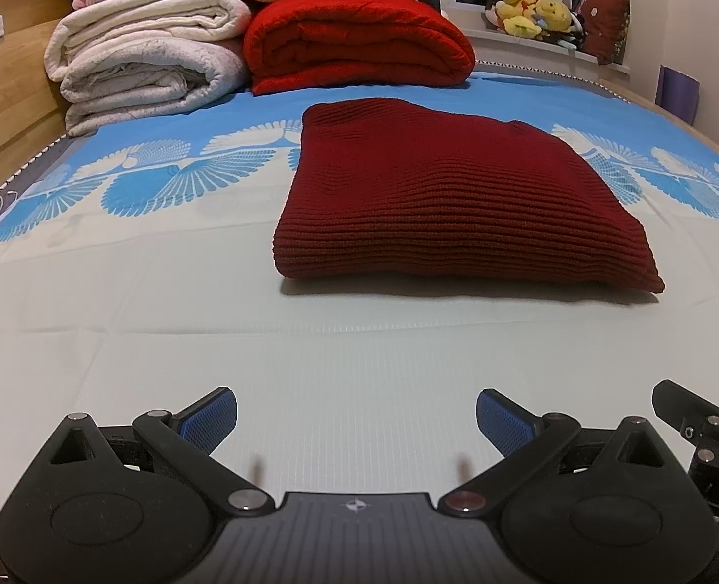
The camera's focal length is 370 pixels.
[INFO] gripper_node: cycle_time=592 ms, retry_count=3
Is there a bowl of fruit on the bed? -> No, there is no bowl of fruit on the bed.
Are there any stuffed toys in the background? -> Yes, yellow ones.
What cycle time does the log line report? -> The log line reports a cycle time of 592 ms.
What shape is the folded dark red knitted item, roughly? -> Roughly rectangular
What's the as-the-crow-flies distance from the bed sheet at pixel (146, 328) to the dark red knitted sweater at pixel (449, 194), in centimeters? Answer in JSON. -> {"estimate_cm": 24.3}
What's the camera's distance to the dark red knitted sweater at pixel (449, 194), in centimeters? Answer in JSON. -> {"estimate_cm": 23.7}
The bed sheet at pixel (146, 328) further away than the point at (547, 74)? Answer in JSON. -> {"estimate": false}
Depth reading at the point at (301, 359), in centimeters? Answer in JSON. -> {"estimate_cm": 22.9}
